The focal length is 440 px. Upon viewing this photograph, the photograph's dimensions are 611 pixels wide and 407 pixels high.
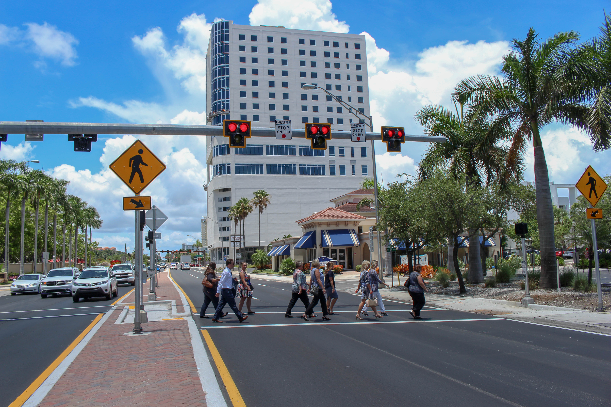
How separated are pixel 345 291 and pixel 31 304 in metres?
15.4

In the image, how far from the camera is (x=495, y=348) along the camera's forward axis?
27.9 feet

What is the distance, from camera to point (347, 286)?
92.6ft

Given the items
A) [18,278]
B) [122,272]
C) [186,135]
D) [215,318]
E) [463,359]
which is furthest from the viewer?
[122,272]

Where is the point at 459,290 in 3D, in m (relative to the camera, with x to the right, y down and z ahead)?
(7.00, 3.97, 19.84)

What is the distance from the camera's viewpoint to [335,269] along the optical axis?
4256 centimetres

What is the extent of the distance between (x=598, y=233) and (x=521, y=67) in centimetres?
790

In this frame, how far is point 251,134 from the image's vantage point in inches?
554

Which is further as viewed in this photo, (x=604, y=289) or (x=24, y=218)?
(x=24, y=218)

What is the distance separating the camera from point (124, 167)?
9867mm

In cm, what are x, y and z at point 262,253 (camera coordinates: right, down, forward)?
(-630, 725, 6366)

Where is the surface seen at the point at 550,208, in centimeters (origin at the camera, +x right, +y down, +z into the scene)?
(951, 21, 1688)

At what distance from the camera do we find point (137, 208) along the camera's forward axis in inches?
381

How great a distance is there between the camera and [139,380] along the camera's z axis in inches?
234

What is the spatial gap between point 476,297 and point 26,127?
17087mm

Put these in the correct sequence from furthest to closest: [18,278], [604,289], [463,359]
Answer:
1. [18,278]
2. [604,289]
3. [463,359]

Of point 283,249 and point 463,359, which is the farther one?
point 283,249

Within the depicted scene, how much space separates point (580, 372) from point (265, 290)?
65.1 feet

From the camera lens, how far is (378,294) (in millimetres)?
13250

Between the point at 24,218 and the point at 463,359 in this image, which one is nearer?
the point at 463,359

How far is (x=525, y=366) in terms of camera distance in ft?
23.2

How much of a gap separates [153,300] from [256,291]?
7.94 metres

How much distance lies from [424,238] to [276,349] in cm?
1852
